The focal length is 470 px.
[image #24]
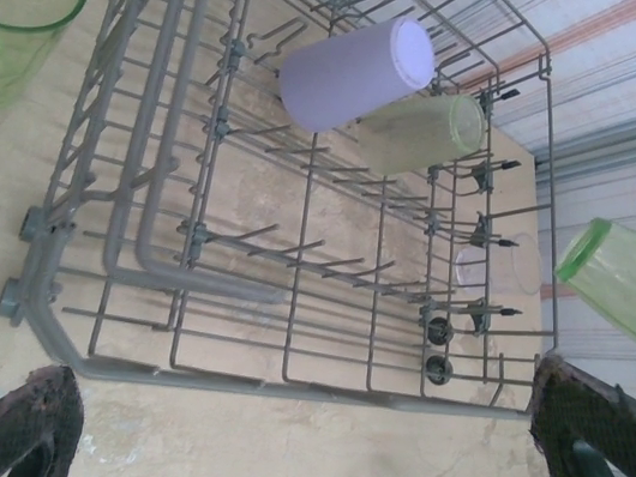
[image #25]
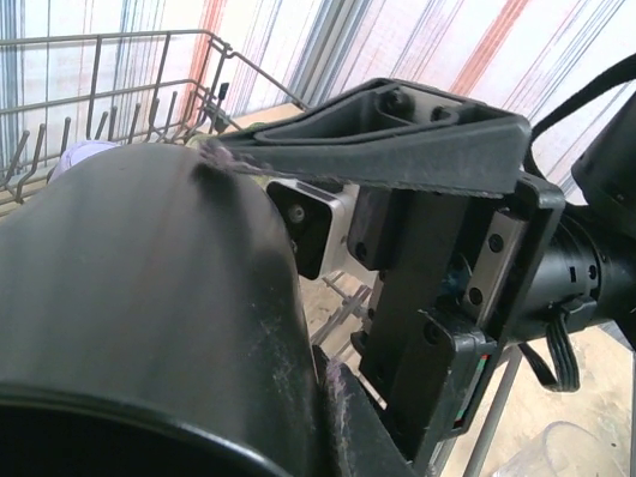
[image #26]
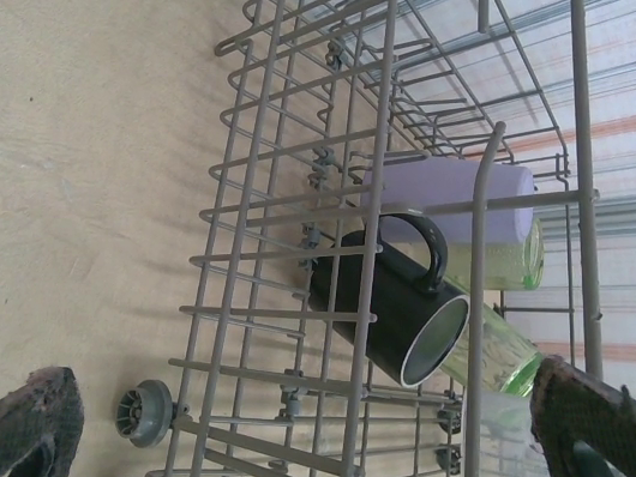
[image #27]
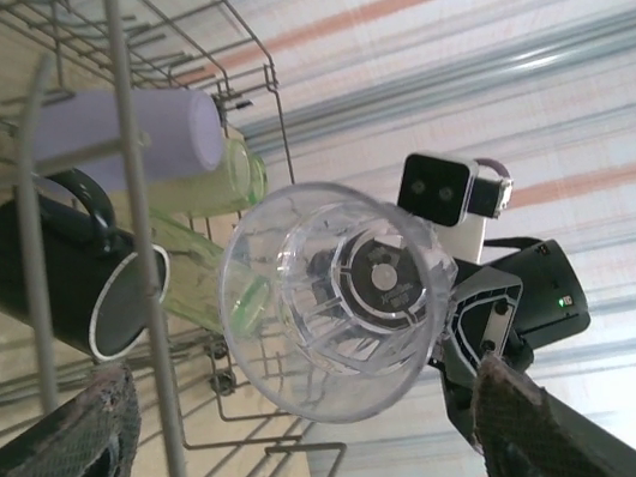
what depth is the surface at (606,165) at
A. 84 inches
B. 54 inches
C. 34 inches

C

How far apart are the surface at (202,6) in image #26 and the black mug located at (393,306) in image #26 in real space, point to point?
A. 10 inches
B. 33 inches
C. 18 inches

A

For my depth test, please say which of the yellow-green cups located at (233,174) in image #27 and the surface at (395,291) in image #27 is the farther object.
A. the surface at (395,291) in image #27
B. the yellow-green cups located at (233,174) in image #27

B

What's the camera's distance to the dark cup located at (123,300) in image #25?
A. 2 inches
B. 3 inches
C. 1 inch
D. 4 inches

B

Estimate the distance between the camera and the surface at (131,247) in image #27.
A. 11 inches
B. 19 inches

A

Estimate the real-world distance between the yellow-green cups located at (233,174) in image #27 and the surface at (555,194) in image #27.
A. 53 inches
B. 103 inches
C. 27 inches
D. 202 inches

C

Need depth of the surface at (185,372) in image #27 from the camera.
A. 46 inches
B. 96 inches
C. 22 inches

C

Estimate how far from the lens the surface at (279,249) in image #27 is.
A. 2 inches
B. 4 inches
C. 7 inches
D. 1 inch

C

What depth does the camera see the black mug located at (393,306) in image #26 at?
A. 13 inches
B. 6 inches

A

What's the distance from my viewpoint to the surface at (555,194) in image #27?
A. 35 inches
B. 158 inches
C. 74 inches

A

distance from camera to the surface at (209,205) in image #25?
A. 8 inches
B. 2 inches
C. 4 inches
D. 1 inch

C

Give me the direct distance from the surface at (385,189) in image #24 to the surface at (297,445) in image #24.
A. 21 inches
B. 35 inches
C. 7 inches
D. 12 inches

D

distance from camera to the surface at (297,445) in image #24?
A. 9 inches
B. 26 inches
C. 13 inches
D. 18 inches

D

